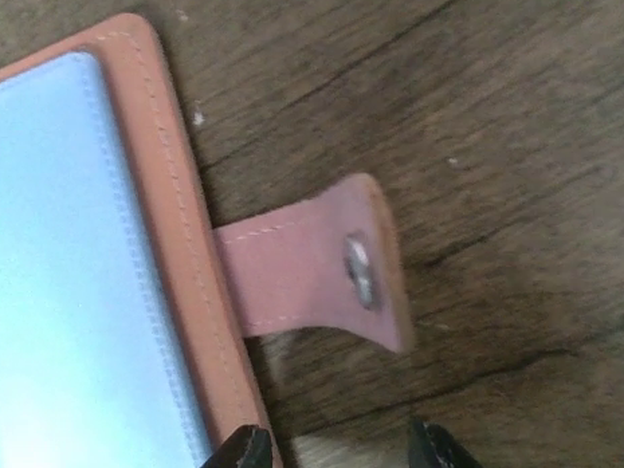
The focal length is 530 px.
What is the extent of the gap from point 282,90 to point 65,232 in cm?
4.9

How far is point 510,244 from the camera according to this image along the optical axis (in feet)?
0.28

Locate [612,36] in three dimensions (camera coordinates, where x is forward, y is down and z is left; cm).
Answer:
(7.8, -2.9, -4.5)

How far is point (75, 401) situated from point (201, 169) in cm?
5.3

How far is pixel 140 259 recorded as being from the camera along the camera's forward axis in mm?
96

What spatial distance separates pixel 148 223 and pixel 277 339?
3.2cm

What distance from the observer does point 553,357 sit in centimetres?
8.5

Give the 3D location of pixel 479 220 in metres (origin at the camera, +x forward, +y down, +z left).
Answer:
(0.086, -0.002, -0.028)

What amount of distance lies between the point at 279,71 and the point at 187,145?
0.071ft

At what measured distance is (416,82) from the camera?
0.285ft

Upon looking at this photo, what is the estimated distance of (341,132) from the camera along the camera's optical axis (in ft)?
0.30

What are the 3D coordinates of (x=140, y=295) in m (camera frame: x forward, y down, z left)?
(0.097, 0.011, 0.032)

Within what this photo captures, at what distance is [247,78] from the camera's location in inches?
3.75

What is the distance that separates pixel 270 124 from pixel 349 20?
22 millimetres

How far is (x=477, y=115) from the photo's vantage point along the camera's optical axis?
85mm

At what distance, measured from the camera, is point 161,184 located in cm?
9.6

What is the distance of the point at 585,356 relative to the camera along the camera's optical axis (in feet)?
0.27

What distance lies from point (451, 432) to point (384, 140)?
0.05 m
